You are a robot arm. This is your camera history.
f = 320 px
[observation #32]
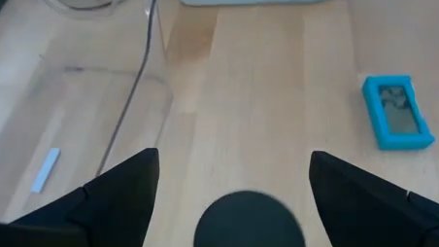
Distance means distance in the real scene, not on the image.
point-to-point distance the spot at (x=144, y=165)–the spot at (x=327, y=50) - 266mm
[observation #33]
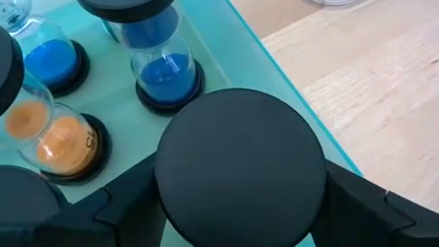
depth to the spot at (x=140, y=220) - 72mm
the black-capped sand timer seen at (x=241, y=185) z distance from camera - 77mm
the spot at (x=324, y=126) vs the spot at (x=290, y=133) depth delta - 118mm
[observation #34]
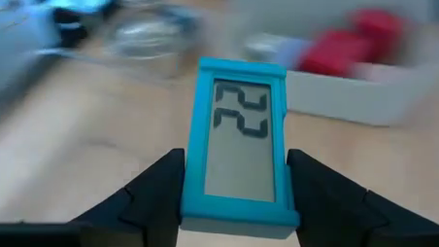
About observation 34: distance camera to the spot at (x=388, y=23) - 322mm
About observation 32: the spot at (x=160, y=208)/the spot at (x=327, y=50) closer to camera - the spot at (x=160, y=208)
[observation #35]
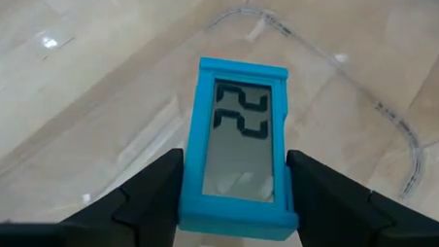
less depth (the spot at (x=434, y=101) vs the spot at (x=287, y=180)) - the spot at (x=287, y=180)
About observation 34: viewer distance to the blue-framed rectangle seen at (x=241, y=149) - 102mm
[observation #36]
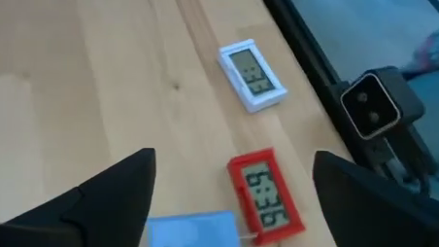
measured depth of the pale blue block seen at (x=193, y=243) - 191mm
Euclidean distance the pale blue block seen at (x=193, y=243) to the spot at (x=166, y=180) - 55mm
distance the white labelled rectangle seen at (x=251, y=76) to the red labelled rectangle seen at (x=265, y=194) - 102mm
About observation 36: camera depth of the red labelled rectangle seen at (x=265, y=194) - 228mm
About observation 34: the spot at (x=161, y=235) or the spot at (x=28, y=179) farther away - the spot at (x=28, y=179)
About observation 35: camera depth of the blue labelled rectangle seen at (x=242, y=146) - 102mm
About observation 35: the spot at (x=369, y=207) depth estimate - 68mm
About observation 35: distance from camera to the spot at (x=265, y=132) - 106mm
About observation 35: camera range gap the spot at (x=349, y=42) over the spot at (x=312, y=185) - 120mm
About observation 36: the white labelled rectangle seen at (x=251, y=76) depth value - 273mm
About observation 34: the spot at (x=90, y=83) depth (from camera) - 388mm
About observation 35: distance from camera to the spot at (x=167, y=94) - 168mm
